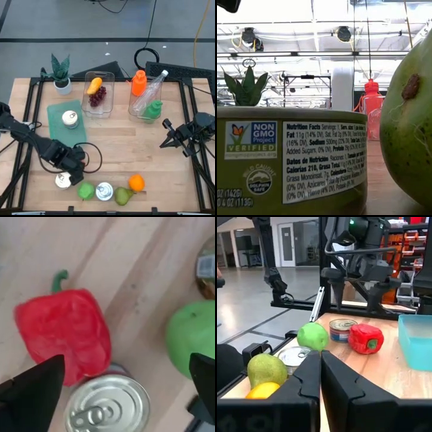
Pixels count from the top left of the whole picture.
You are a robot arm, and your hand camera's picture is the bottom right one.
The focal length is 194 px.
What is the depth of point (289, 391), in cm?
6.1
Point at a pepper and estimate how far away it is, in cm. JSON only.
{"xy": [365, 338], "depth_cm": 47.2}
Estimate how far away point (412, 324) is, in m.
0.56
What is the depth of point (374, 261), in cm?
40.6
